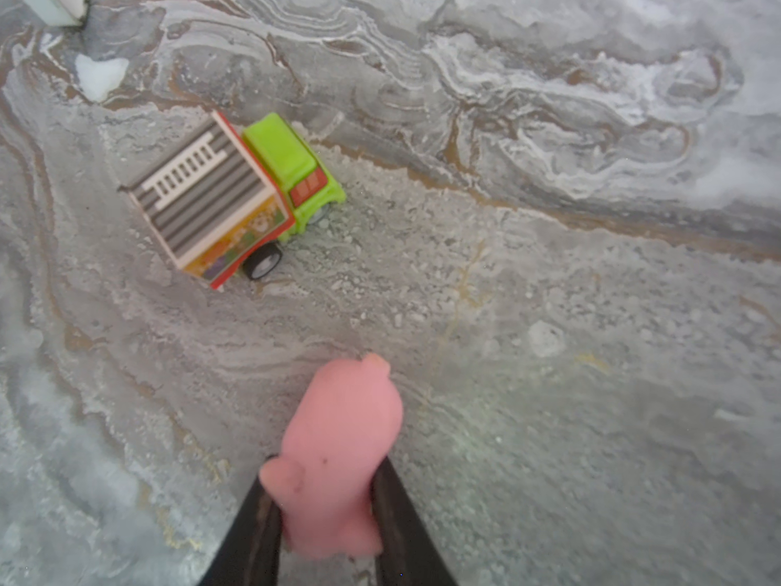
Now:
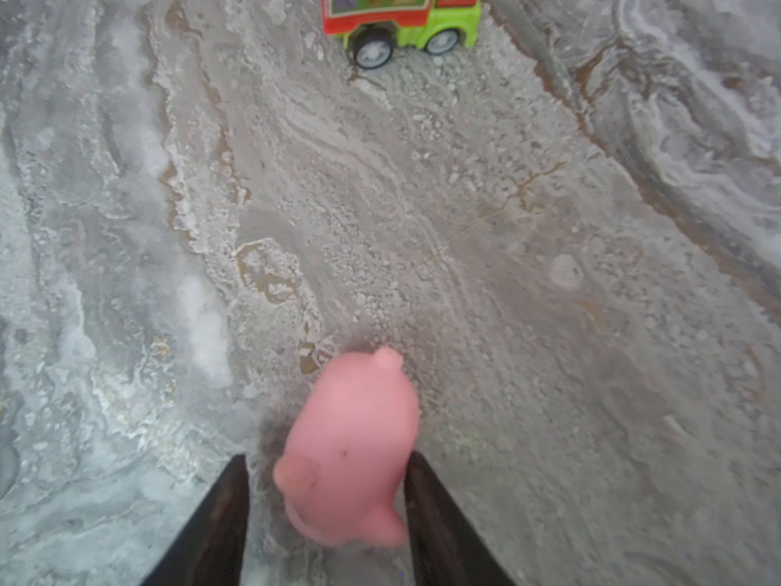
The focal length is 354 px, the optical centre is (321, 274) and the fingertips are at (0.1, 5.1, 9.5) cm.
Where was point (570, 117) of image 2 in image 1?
[463, 197]
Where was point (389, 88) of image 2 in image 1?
[296, 276]
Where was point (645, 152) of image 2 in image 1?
[544, 184]
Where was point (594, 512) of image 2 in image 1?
[715, 554]
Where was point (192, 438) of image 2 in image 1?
out of view
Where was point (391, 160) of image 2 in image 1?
[335, 341]
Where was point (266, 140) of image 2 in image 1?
[215, 400]
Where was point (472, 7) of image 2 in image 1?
[327, 184]
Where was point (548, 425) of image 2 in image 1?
[621, 497]
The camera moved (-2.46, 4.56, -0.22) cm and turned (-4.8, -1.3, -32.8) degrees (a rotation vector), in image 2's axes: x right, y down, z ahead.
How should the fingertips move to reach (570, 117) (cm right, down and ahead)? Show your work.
Match in image 1: (463, 197)
Lens distortion: small
Without the rotation = (463, 197) rotated by (4.8, 1.3, 32.8) degrees = (502, 260)
Disparity in y = 260 − 117 = 143 px
Pixels from centre = 260 − 274 = -14 px
Depth = (focal length × move down − pixels from centre × move ahead) ÷ disparity = (354 × 4.56 − (-14) × (-0.22)) ÷ 143 = (1614.24 − 3.08) ÷ 143 = 1611.16 ÷ 143 = 11.3 cm
Right of the camera ≈ 8.0 cm
Down from the camera ≈ -4.7 cm
From the fingertips = (right, down, depth) − fingertips = (8.0, -4.7, 11.3) − (0.1, 5.1, 9.5) = (7.9, -9.8, 1.8) cm
Would the fingertips close on that exact spot? no
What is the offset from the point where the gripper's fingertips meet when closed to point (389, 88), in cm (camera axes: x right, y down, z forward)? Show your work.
Match in image 1: (296, 276)
Lens distortion: small, but non-square pixels can throw off triangulation
Depth ≈ 11.8 cm
Right of the camera ≈ 2.3 cm
Down from the camera ≈ -5.8 cm
From the fingertips = (right, down, depth) − fingertips = (2.3, -5.8, 11.8) − (0.1, 5.1, 9.5) = (2.2, -10.9, 2.3) cm
Would the fingertips close on that exact spot? no
